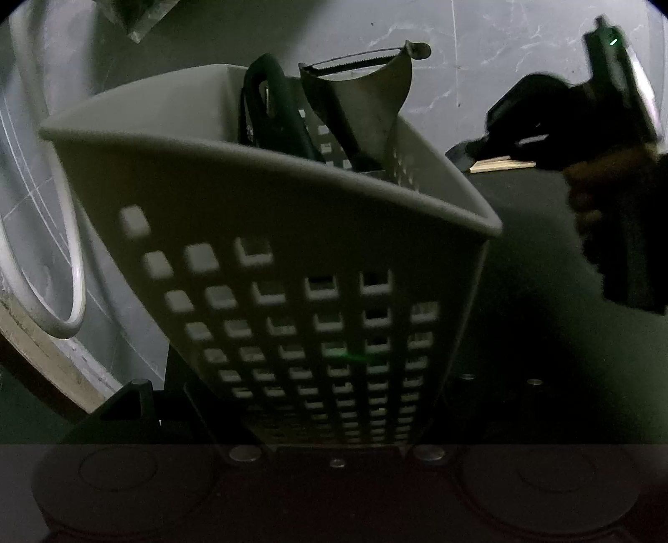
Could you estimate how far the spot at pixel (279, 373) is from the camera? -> ~3.1 in
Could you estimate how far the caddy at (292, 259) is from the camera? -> ~2.2 in
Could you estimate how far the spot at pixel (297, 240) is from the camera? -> ~2.1 in
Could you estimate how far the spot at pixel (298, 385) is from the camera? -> ~3.2 in
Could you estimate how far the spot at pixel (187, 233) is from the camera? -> ~2.1 in
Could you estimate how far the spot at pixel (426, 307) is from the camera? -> ~2.5 in
